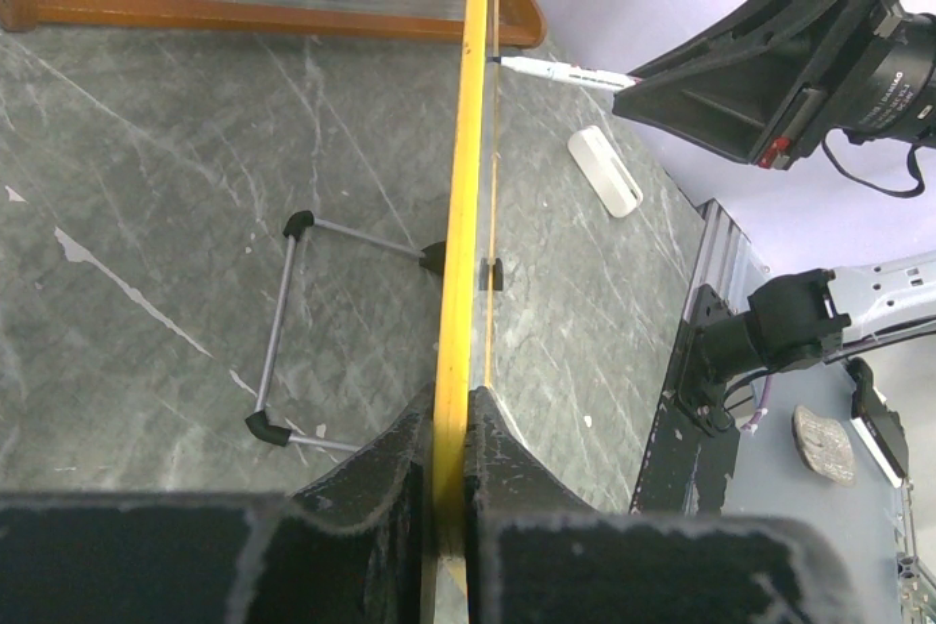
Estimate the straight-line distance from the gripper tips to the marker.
about 23.7 cm
